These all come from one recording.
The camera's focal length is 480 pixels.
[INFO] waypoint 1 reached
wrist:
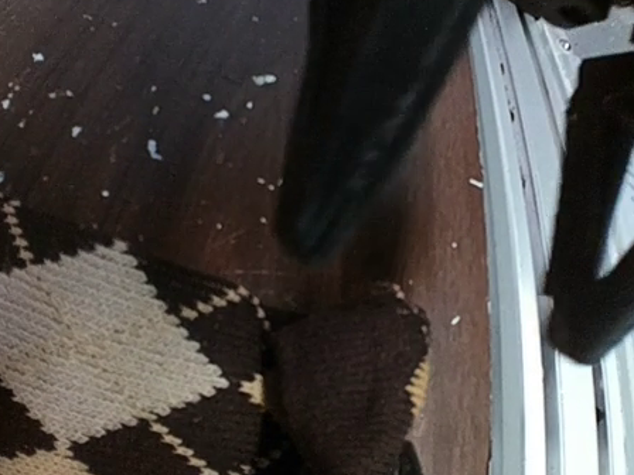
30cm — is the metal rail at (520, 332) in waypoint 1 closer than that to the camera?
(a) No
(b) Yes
(b)
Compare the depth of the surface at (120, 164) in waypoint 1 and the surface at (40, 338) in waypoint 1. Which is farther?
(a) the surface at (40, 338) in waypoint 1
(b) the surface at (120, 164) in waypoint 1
(b)
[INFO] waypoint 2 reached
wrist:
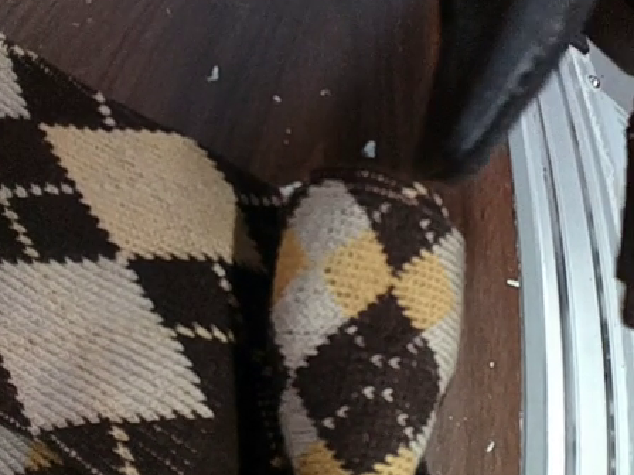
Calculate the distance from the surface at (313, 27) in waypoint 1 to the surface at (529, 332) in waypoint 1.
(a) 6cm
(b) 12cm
(b)
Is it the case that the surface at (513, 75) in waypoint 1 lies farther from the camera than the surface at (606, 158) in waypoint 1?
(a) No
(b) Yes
(b)
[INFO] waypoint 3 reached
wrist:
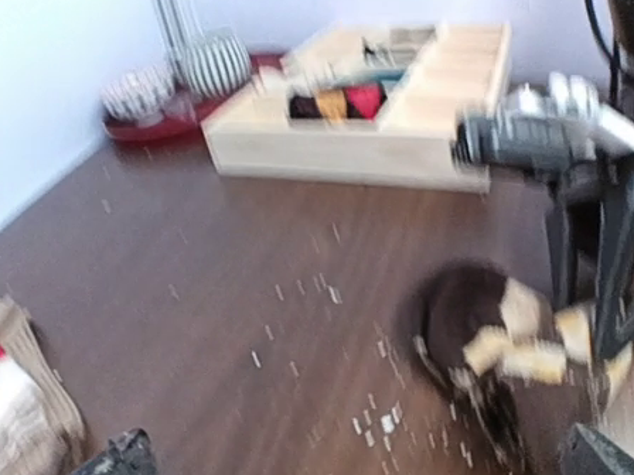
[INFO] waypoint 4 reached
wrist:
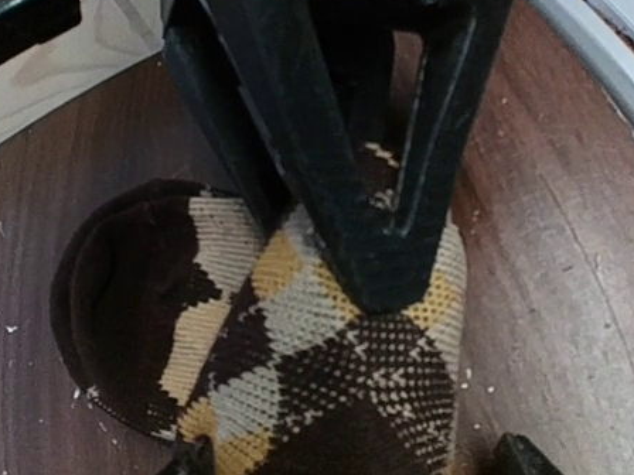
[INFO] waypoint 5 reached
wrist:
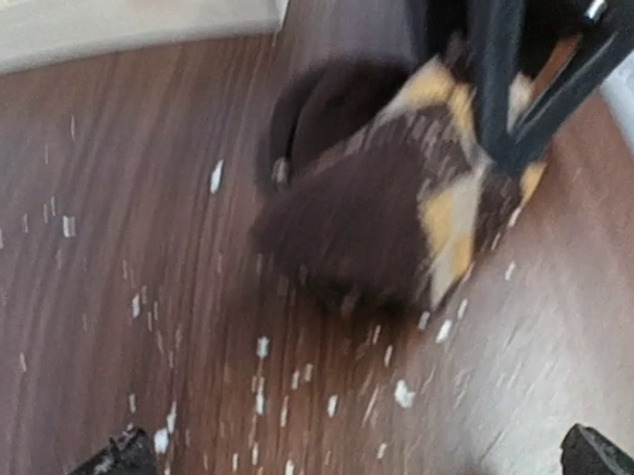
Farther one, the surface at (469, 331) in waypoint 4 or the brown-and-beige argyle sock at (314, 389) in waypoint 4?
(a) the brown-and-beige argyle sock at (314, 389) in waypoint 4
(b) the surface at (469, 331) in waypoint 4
(b)
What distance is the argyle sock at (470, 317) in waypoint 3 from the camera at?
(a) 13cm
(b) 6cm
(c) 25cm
(c)
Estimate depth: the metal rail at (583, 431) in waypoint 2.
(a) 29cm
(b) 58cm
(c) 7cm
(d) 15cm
(d)
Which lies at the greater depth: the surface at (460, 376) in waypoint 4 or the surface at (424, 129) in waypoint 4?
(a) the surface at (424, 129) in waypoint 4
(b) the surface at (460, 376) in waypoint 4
(b)
